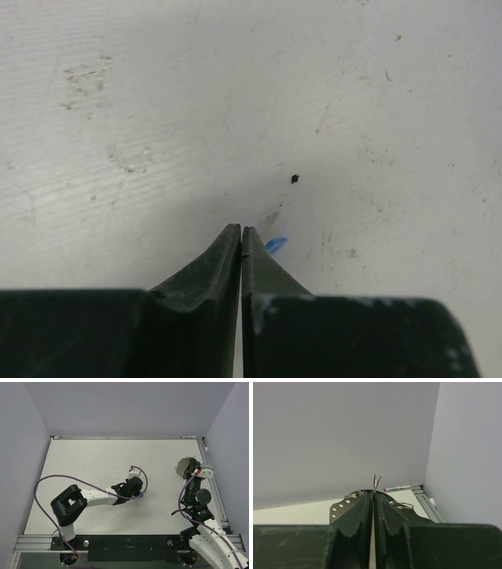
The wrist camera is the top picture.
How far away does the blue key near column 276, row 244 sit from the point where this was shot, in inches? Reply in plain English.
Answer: It's roughly 8.2 inches from the lens.
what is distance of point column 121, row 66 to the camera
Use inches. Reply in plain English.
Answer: The camera is 7.6 inches from point column 121, row 66.
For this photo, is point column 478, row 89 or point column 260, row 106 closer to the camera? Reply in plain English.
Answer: Point column 260, row 106 is in front.
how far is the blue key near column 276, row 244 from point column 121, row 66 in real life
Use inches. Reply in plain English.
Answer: Somewhere around 5.4 inches.
